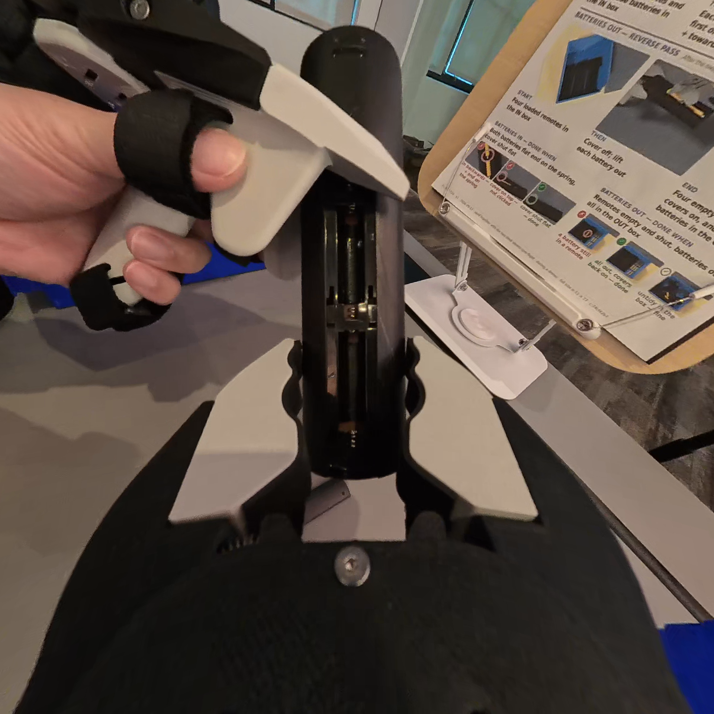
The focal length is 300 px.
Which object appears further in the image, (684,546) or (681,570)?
(684,546)

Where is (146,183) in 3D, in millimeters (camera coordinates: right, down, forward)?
(-69, -57, 98)

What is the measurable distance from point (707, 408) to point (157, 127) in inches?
132.15

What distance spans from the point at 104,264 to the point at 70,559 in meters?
0.176

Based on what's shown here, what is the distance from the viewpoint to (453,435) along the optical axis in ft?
0.261

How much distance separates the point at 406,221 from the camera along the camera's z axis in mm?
2494

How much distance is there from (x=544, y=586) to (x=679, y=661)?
26.9 cm

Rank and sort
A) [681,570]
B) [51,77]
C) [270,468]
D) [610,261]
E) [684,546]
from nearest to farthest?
[270,468] → [51,77] → [610,261] → [681,570] → [684,546]

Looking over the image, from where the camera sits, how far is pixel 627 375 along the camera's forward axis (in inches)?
82.41

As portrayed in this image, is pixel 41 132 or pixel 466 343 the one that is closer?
pixel 41 132

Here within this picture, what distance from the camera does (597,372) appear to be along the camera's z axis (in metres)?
1.973

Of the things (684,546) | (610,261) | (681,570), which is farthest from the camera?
(684,546)

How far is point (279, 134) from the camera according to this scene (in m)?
0.100

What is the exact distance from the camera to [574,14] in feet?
0.910

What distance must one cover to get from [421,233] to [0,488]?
8.537 feet

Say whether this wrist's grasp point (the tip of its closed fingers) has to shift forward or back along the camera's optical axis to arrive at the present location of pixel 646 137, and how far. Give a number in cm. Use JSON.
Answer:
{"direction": "forward", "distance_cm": 11.1}

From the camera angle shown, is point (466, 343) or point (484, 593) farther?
point (466, 343)

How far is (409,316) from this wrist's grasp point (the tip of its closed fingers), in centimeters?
30.1

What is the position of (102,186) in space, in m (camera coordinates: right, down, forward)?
(-0.092, -0.062, 0.108)

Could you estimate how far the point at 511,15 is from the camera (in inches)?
130.45

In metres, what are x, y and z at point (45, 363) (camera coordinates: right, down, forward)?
(-0.247, 0.005, 0.238)

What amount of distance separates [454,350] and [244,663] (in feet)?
1.319

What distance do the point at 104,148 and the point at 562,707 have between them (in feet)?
0.538

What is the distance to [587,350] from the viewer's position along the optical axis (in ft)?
6.919

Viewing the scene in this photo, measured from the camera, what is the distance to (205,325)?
1.013 feet

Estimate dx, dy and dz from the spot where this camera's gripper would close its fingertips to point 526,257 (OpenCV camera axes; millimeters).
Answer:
(177, -97, 165)

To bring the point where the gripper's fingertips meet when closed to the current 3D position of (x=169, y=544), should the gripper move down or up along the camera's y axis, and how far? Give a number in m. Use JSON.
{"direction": "down", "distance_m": 0.042}
